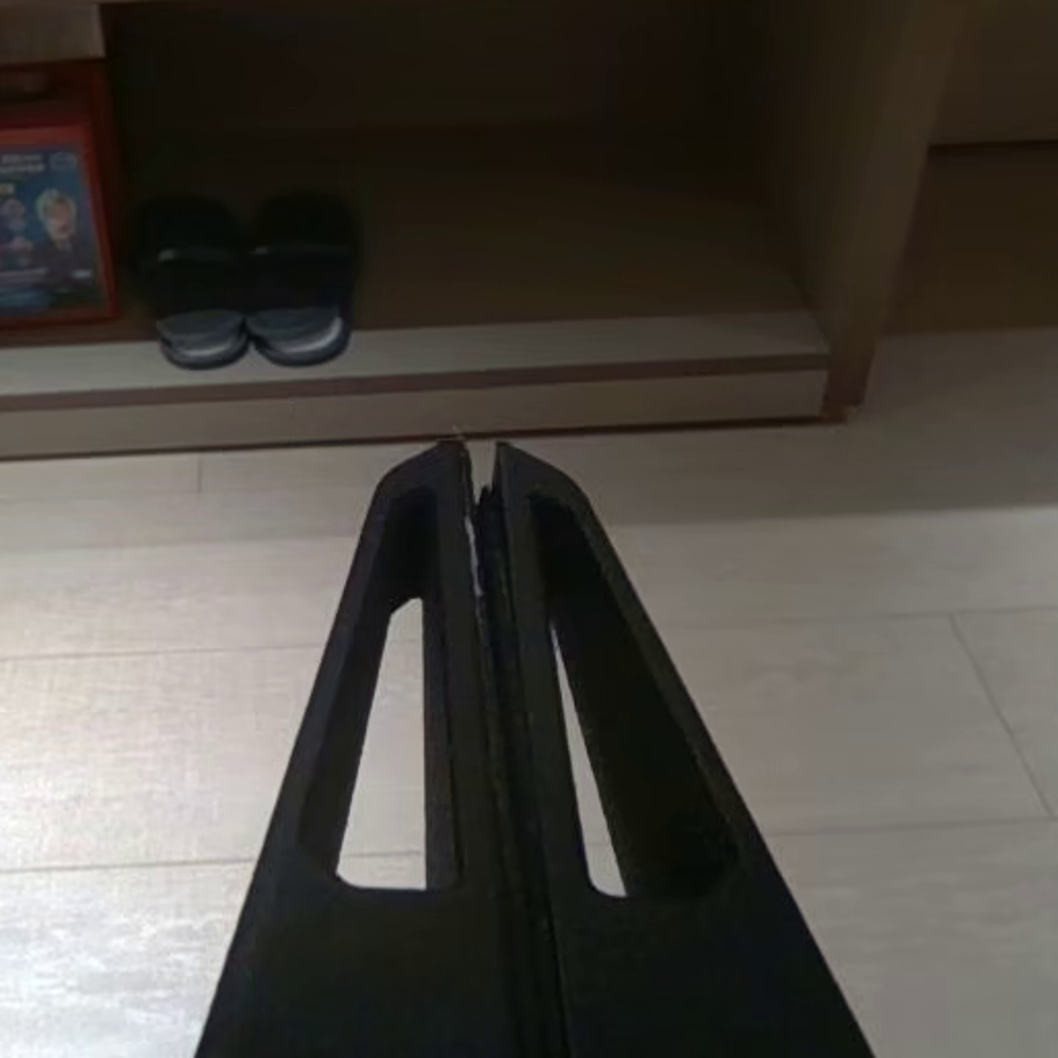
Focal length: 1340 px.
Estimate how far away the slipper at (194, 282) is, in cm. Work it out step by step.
Physical span ≈ 10.2 cm
Edges: (134, 285), (243, 280)
Apparent span = √((243 - 134)² + (285 - 280)²) = 109 px
Depth = focal length × physical span / apparent span = 1340 × 10.2 / 109 = 125.4 cm
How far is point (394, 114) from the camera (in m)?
1.536
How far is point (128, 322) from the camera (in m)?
1.244
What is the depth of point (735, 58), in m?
1.402
